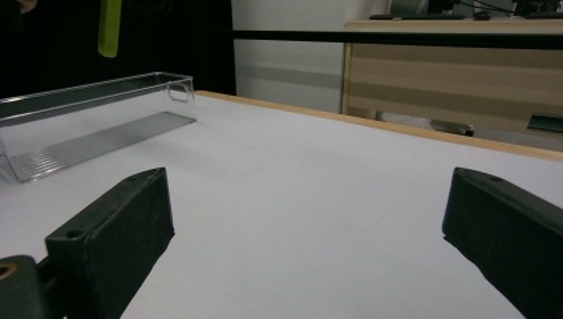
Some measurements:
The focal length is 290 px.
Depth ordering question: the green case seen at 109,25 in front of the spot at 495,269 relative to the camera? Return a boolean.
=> false
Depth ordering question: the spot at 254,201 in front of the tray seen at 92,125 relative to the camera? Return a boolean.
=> true
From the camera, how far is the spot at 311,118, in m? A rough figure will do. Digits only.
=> 0.49
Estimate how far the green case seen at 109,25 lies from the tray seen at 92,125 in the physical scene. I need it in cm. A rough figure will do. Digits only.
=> 13
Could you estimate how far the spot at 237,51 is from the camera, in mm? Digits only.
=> 1823
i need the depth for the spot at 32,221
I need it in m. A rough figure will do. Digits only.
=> 0.26
